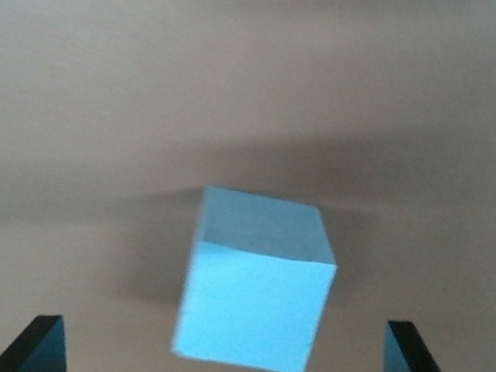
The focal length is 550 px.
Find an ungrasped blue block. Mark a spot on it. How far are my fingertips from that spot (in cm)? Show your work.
Where the fingertips would meet: at (225, 352), depth ≈ 16.4 cm
Ungrasped blue block: at (262, 266), depth ≈ 22.9 cm
Ahead = object depth - fingertip depth = 22.9 - 16.4 = 6.5 cm
Right of the fingertips ≈ 1.2 cm
Down from the fingertips ≈ -1.2 cm
Distance = sqrt(ahead^2 + right^2 + down^2) = sqrt(6.5^2 + 1.2^2 + (-1.2)^2) = 6.7 cm
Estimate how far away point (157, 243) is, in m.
0.28
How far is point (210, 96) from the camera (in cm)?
26.2
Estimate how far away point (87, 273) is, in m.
0.29
